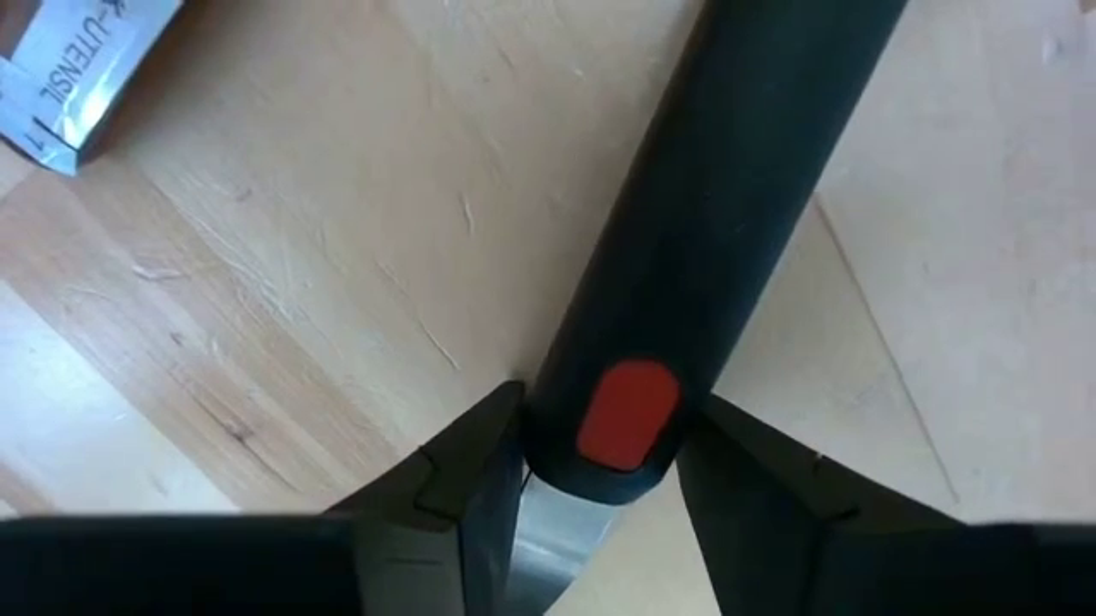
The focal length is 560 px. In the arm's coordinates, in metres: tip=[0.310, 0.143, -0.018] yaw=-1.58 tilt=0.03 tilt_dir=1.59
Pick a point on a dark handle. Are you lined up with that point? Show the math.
Dark handle: at (781, 53)
Going straight down, the gripper lands at: (602, 404)
Gap right in the image ≈ 0.020 m
Gap up in the image ≈ 0.061 m
Image right, in the arm's axes = (cos(yaw), sin(yaw)) = (cos(-1.58), sin(-1.58)) = (-0.009, -1.000)
Image up, in the arm's axes = (-sin(yaw), cos(yaw)) = (1.000, -0.009)
Move = gap right × image right + gap up × image up = 0.020 × (-0.009, -1.000) + 0.061 × (1.000, -0.009) = (0.061, -0.021) m
Goal = tip + move = (0.310, 0.143) + (0.061, -0.021) = (0.371, 0.122) m
Length of the move = √(0.061² + (-0.021)²) = 0.065 m
Lined up (within 0.02 m)? 0.065 ≥ 0.02, so no
